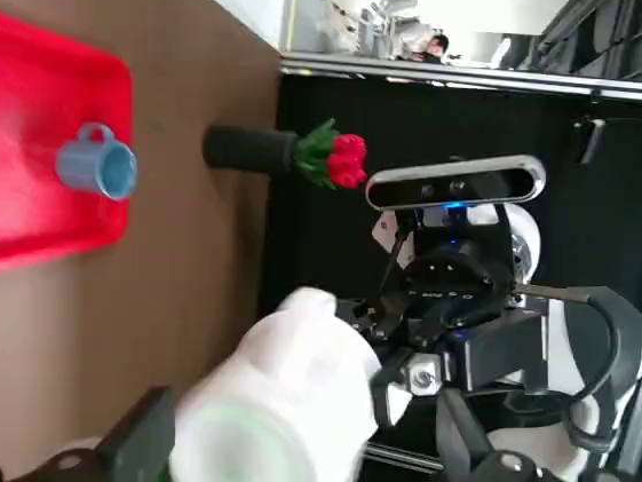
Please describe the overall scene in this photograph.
The view is turned on its side and shows a brown tabletop with a red tray, a blue cup and a dark vase holding red flowers. A robotic arm fitted with a camera extends in from the right, and a large white object is close to the viewer at the bottom. A dark panel stands behind the table, with a brighter room visible beyond it.
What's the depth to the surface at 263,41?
about 1184 millimeters
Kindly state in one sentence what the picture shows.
The picture shows a robotic workspace, seen sideways, in which a mechanical arm is positioned beside a table holding several household items.
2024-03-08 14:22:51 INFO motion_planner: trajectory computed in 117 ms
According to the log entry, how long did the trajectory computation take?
117 ms
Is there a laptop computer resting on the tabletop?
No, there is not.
